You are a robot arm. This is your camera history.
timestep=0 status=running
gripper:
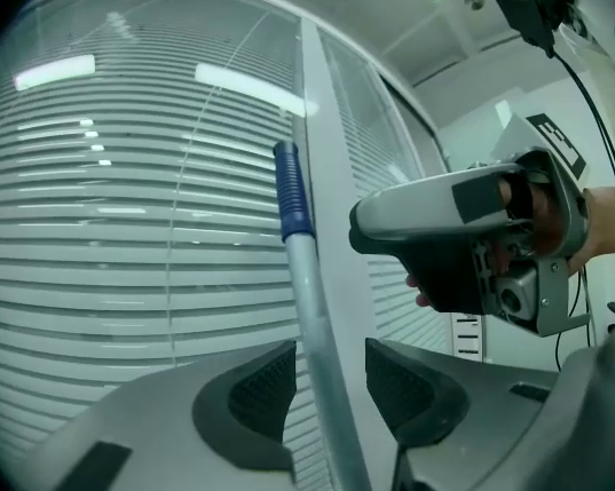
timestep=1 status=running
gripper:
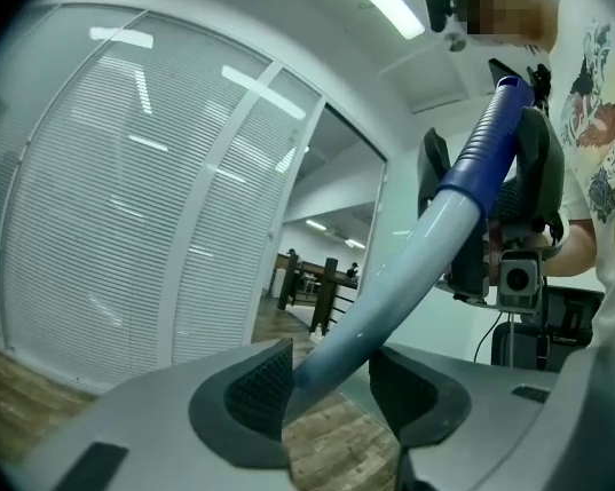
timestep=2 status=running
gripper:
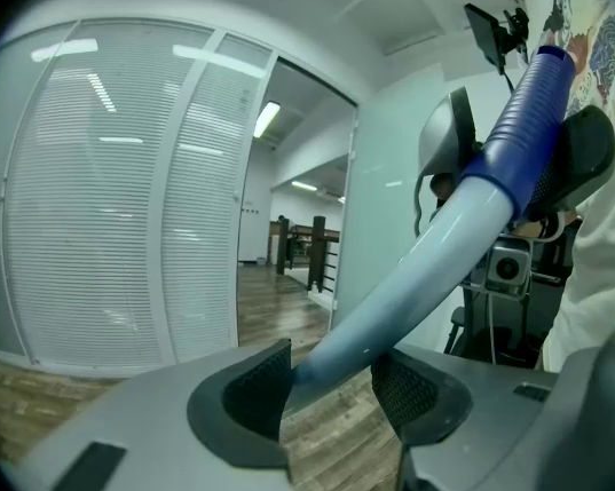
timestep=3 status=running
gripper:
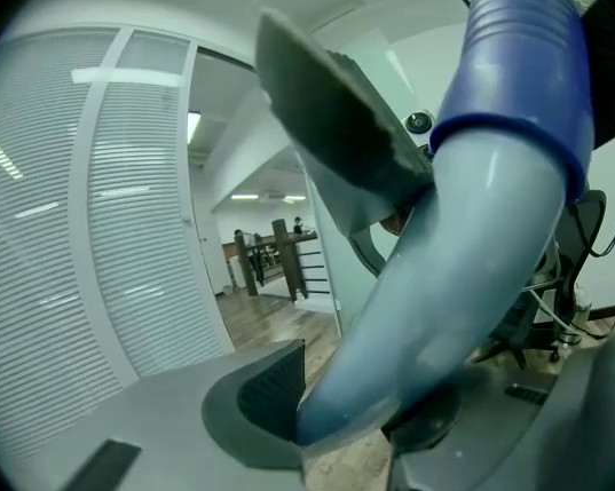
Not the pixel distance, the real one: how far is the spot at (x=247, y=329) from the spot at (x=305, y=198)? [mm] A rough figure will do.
4996 millimeters.

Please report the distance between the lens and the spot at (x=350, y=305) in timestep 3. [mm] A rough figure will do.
1449 millimeters.

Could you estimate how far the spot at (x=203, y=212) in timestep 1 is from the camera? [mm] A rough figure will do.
911 millimeters.

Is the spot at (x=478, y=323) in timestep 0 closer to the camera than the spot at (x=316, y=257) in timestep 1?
Yes.

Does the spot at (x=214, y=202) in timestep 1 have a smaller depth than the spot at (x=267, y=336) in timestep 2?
Yes.

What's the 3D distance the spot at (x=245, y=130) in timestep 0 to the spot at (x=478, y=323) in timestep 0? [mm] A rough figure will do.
1832 millimeters.

